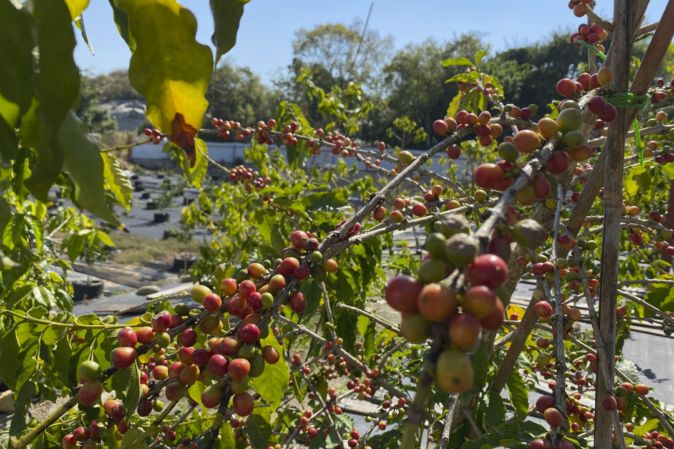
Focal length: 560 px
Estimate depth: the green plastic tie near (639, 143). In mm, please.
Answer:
619 mm
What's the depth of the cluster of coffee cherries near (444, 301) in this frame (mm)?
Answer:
295 mm
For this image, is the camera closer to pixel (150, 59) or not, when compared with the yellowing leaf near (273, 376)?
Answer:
Yes
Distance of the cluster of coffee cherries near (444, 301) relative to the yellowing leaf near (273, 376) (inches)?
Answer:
11.6 in
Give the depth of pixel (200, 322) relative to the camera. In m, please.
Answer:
0.473 m
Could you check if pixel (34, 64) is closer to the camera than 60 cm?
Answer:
Yes
